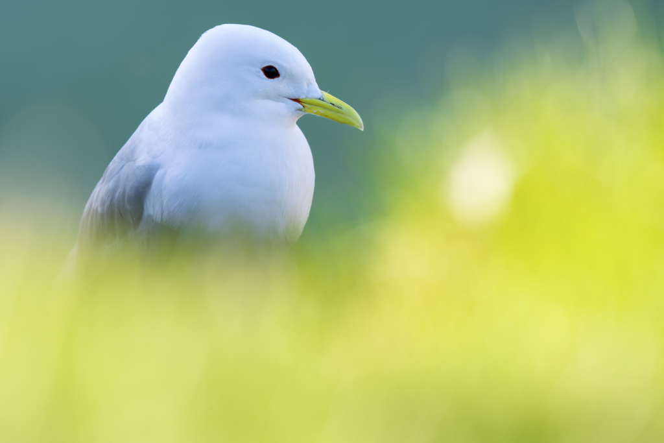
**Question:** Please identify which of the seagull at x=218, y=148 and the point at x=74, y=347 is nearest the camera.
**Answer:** the point at x=74, y=347

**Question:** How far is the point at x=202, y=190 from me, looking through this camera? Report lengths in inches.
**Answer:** 18 in

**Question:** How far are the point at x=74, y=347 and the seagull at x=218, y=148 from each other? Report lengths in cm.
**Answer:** 23 cm

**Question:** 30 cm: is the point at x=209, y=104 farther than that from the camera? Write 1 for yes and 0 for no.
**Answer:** 1

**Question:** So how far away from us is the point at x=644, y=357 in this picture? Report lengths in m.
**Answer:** 0.26 m

